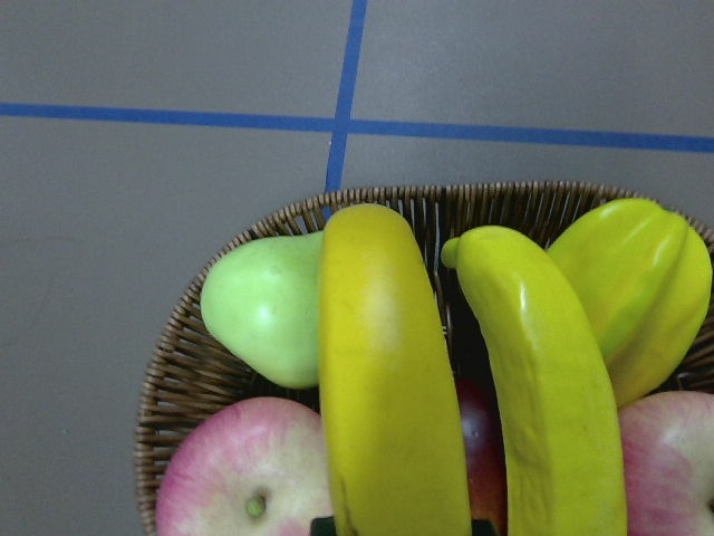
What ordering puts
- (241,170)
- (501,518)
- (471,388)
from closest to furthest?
(501,518), (471,388), (241,170)

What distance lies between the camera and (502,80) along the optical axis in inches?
12.86

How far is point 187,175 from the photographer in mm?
333

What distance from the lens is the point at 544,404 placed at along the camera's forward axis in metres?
0.18

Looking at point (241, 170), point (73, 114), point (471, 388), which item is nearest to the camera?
point (471, 388)

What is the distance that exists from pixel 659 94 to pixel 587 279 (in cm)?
16.7

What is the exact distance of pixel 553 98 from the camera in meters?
0.32

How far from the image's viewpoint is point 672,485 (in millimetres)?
185

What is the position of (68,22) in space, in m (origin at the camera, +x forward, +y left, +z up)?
(0.380, 0.214, 0.180)

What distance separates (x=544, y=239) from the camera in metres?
0.28

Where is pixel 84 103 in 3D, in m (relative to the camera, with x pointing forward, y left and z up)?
(0.358, 0.191, 0.114)

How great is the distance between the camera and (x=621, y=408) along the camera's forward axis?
0.715 feet

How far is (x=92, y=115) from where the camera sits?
355mm

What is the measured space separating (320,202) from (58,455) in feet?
0.68

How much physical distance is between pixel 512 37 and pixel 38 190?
329 mm

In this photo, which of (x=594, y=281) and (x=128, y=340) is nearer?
(x=594, y=281)

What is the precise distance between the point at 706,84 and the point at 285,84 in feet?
0.86

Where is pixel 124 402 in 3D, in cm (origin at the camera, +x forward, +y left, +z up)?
(29.7, 13.5, -7.9)

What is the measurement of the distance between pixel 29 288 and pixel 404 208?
0.24 m

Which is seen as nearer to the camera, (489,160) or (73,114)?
(489,160)

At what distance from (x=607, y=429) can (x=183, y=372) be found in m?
0.20

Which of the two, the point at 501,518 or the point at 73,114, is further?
the point at 73,114

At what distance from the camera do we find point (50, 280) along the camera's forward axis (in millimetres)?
324
